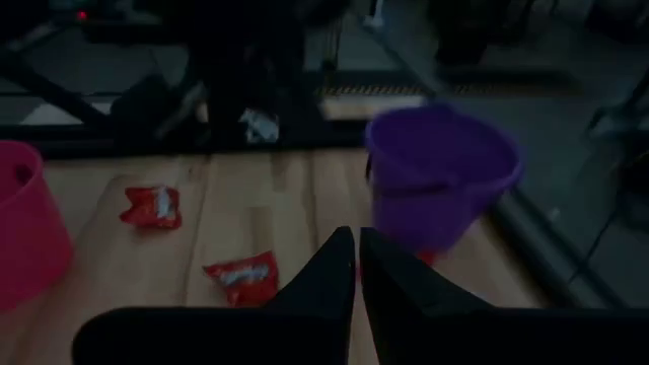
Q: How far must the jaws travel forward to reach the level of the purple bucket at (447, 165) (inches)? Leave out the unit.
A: 12.5
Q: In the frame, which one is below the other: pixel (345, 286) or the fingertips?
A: pixel (345, 286)
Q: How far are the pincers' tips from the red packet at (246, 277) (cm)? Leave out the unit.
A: 26.6
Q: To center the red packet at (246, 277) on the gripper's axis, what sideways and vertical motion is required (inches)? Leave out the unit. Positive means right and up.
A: [-3.7, -6.2]
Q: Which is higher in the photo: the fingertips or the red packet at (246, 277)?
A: the fingertips
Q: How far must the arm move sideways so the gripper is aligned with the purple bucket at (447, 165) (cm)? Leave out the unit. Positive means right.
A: 14.7
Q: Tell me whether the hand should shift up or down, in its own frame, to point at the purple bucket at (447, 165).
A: down
